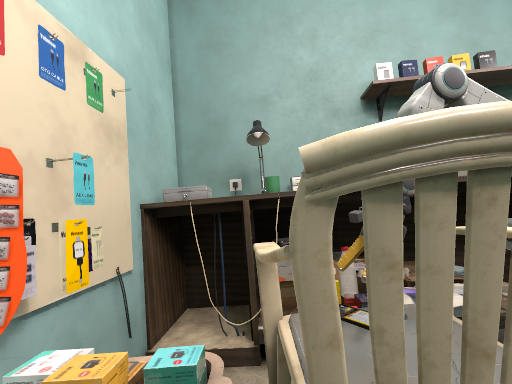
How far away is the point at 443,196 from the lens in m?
0.283

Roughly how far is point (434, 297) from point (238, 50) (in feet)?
6.735

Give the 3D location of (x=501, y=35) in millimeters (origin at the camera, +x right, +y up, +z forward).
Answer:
(1705, 1087, 1833)

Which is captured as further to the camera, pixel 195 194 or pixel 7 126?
pixel 195 194

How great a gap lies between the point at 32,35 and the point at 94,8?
1.496 ft

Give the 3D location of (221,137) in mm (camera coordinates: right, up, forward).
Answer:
(-251, 396, 1917)

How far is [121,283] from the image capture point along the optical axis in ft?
3.516

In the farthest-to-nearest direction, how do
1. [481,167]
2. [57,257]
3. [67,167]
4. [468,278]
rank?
[67,167], [57,257], [468,278], [481,167]

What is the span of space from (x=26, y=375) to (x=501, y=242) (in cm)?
67.8

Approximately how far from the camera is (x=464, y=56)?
1.685 m

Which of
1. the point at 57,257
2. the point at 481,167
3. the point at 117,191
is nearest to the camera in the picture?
the point at 481,167

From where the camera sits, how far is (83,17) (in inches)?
40.63

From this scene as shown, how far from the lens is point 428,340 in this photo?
309 millimetres

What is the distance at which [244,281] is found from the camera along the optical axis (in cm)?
181.8

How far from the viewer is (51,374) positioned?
37.1cm

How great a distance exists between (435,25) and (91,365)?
2557 millimetres

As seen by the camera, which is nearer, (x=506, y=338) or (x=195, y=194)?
(x=506, y=338)

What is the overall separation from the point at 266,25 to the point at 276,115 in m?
0.687

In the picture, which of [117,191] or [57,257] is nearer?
[57,257]

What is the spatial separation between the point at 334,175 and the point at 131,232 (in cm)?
116.0

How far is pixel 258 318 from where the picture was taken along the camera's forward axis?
4.192ft

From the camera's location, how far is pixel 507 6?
184.4 cm

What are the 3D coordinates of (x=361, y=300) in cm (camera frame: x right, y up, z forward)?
(49.5, -50.9, 123.9)
